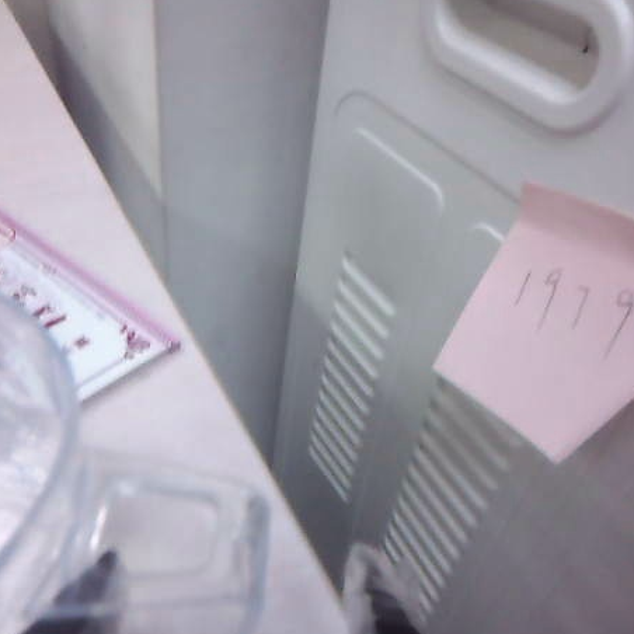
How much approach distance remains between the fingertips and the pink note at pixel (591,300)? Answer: 10.7 centimetres.
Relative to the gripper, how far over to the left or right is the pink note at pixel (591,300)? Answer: Right 9.7 centimetres.
